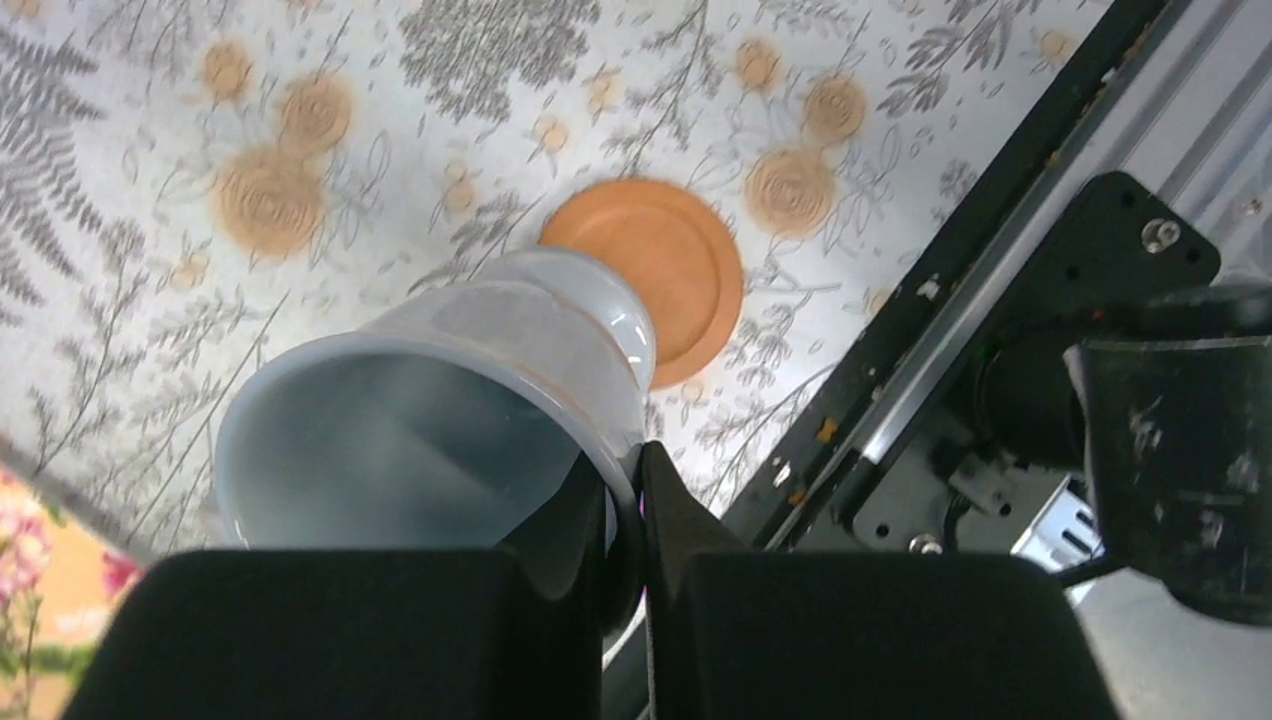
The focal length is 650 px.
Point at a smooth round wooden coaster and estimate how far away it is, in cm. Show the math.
Location: (638, 224)
Edge pixels: (595, 185), (722, 349)
Apparent size = sqrt((722 - 595)**2 + (349 - 185)**2) = 207 px
Real size ~ 8.8 cm
Depth = focal length * real size / apparent size = 650 * 8.8 / 207 = 27.6 cm
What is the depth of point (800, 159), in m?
0.28
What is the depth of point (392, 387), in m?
0.15
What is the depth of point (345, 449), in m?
0.14
